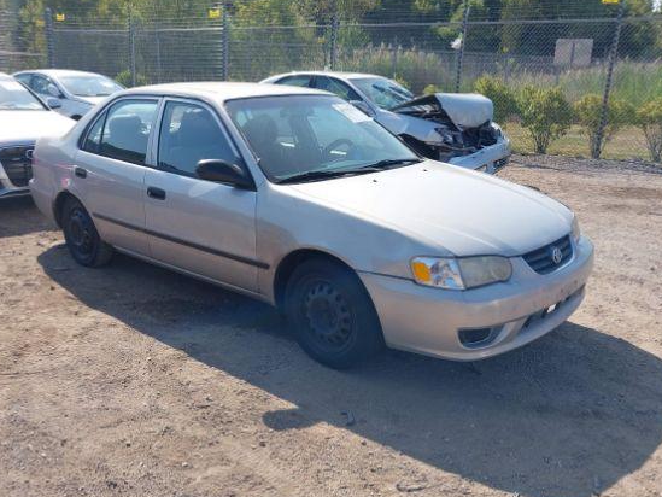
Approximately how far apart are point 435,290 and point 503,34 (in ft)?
107

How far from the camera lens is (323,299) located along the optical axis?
4.03 m

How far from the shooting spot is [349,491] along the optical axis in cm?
305

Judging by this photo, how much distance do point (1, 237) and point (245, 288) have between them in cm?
370

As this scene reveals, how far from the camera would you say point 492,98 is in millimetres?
13381

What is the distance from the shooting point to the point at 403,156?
505 cm

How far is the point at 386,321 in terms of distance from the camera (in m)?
3.77

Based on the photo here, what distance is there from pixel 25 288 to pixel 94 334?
122 cm

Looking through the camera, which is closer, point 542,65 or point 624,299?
point 624,299

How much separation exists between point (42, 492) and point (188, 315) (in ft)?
6.80

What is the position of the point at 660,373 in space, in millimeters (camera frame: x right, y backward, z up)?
(1991, -4181, -755)

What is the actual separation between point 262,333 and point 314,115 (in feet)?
5.33

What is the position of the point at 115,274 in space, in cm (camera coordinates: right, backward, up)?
(-183, -585, -22)

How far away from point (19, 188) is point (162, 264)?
10.5ft

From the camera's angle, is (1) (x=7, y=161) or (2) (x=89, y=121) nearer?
(2) (x=89, y=121)

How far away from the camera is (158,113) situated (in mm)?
5060

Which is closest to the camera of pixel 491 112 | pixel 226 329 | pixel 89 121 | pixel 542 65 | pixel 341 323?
pixel 341 323

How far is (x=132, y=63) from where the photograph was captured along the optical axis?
1867 centimetres

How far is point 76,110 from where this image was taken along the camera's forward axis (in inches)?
492

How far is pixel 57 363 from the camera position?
424 cm

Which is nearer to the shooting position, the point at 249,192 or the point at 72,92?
the point at 249,192

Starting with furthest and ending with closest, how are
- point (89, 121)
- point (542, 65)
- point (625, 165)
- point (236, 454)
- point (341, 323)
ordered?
point (542, 65), point (625, 165), point (89, 121), point (341, 323), point (236, 454)

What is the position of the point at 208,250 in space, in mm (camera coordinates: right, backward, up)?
(-824, -4622, -12)
